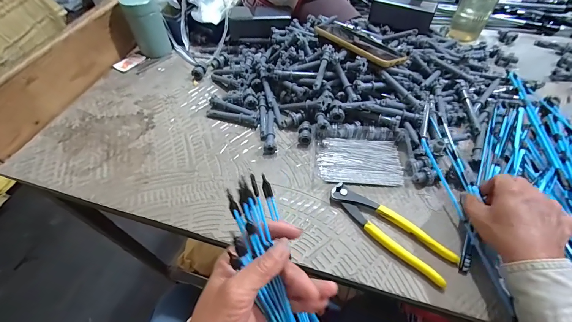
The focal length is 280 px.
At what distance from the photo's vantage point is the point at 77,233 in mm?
1178

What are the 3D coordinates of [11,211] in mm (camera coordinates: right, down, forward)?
(-1190, 218, 1222)

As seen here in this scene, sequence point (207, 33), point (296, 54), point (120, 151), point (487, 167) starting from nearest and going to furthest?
point (487, 167)
point (120, 151)
point (296, 54)
point (207, 33)

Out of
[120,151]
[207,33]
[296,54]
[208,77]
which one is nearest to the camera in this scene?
[120,151]

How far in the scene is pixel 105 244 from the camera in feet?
3.745

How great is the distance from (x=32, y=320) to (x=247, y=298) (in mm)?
1214

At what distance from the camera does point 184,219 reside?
0.377 m

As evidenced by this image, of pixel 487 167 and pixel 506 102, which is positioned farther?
pixel 506 102

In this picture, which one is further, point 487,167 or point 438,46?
point 438,46

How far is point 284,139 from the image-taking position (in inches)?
18.19

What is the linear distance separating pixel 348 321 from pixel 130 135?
499mm

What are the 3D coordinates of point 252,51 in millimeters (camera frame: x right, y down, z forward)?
(-71, -228, 584)

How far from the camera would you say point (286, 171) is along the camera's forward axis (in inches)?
16.65

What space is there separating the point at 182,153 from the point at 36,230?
1.220 meters

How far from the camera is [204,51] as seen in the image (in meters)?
0.606

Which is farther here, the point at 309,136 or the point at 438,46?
the point at 438,46

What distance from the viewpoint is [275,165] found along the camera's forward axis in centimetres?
42.9

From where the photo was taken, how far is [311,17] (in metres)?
0.588

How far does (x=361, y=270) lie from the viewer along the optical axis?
1.098ft

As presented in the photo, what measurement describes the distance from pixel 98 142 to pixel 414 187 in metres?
0.497

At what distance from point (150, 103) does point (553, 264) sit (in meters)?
0.591

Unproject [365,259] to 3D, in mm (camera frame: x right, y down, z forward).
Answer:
(98, 119, 342)

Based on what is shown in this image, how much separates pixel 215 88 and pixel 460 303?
0.500 m
